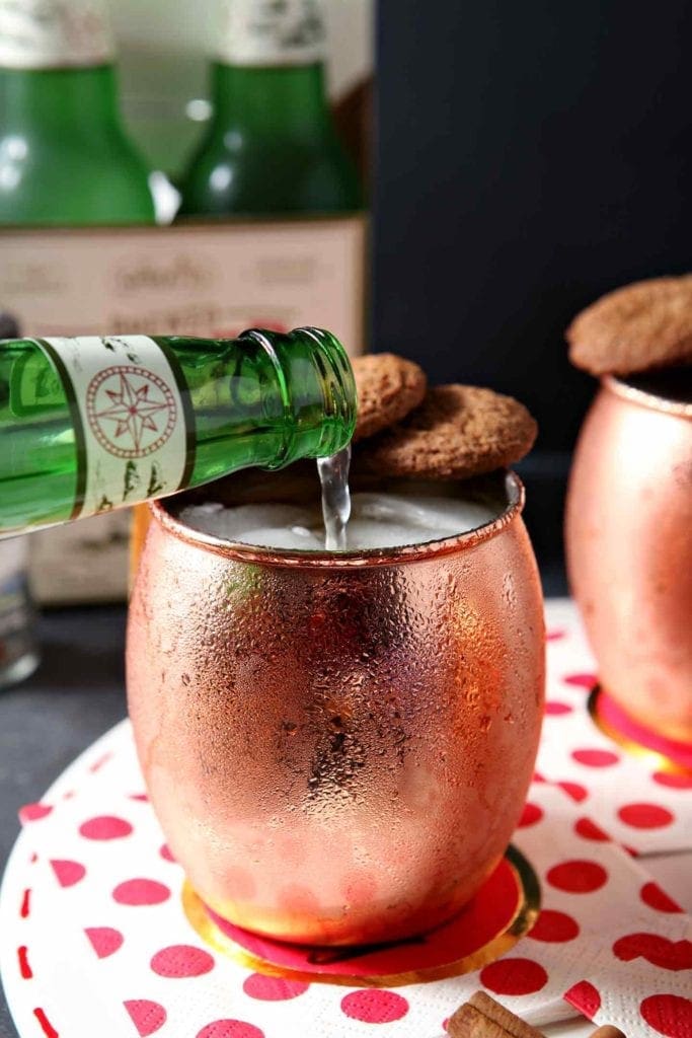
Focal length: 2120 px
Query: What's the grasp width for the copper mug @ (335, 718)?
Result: 8.8 cm
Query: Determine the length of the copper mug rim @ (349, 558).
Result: 7.4 cm
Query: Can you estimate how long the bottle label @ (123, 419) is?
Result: 3.4 cm
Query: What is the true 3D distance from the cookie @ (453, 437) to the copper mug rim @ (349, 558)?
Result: 5.7 cm
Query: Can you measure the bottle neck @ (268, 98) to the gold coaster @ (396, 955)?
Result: 33.2 cm
